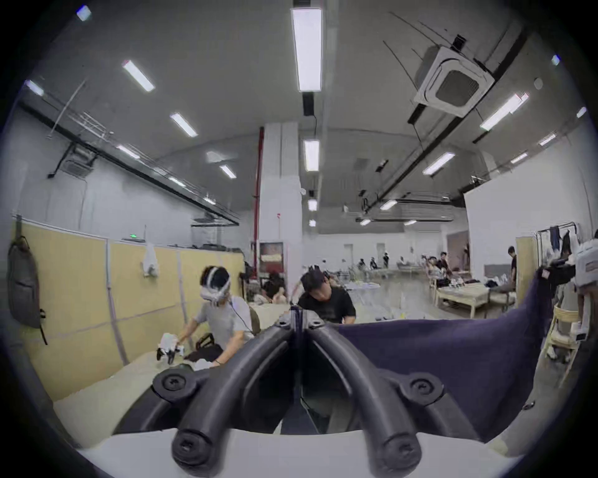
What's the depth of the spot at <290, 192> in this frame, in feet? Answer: 14.3 ft
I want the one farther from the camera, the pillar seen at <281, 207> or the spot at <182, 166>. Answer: the spot at <182, 166>
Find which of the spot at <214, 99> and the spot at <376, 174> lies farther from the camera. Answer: the spot at <376, 174>
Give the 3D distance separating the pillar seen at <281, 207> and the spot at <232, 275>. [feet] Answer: 6.7 ft
